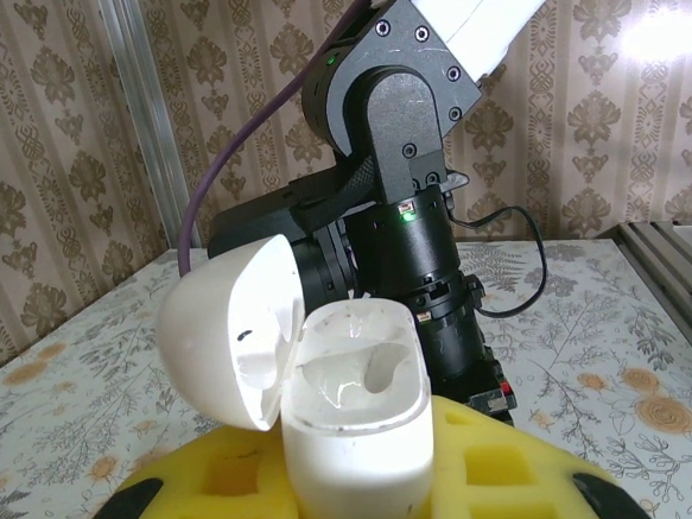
Determine whether point (x=425, y=26) is positioned farther from the camera than point (x=484, y=163).
=> nope
Determine whether point (x=438, y=200) is positioned farther from the camera than point (x=487, y=354).
=> nope
Determine whether point (x=526, y=61) is positioned farther from the camera than point (x=603, y=367).
=> yep
What's the camera's distance to point (x=65, y=393)? (Unit: cm) Digits only.
=> 46.1
In the actual world, point (x=526, y=61) is how far from point (x=487, y=354)? (Unit: cm) Digits only.
=> 50.5
